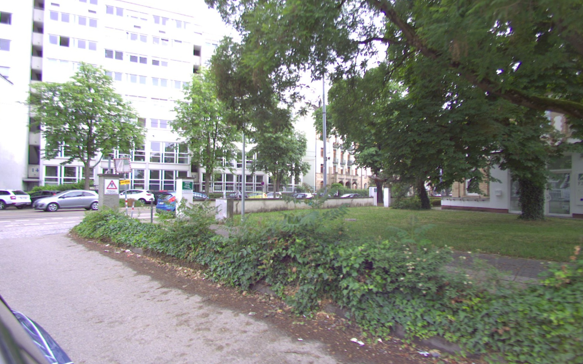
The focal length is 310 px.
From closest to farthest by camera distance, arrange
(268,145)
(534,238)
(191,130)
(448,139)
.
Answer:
(534,238)
(448,139)
(268,145)
(191,130)

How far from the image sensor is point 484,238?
25.5ft

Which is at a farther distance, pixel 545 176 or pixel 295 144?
pixel 295 144

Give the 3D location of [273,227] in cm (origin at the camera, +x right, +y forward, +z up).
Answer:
(-61, 1053, -150)

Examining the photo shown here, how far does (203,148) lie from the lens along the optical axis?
4182 cm

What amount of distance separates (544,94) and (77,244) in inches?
454

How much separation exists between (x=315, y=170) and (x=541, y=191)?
5269cm

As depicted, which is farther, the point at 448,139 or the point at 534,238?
the point at 448,139

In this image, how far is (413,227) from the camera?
9.63 meters

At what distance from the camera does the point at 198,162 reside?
135 ft

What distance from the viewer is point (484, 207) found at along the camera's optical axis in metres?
21.0

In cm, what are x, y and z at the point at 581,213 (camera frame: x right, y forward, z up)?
(1465, 1593, -156)

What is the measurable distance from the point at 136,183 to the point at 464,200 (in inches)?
1492

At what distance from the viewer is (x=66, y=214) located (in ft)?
63.6

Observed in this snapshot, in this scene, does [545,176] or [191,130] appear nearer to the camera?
[545,176]

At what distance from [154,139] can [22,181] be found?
1474 cm

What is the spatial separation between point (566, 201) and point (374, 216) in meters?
12.1

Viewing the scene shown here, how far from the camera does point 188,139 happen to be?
1557 inches

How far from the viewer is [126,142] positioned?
32.6m

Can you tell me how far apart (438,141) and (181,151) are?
43.1 metres

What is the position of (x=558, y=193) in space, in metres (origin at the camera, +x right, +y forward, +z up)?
(15.73, 18.53, -0.66)

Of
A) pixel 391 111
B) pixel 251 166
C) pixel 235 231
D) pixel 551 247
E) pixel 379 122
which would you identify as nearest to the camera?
pixel 551 247

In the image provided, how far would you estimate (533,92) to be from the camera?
6.84m
